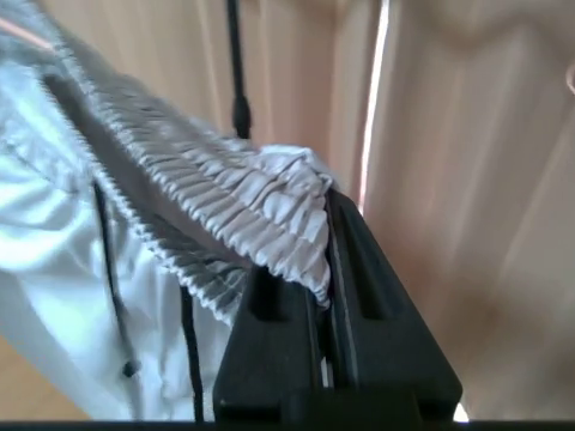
Judging from the image, how far is point (417, 44) from point (439, 280) (metres)?
approximately 0.474 m
I'd like the distance from the camera to point (534, 304). Report lengths in metres.
approximately 0.693 m
Find the depth of point (572, 377). Report lengths in metres.
approximately 0.747 m
From the camera, how far is point (439, 280) (metres)?
approximately 0.794 m
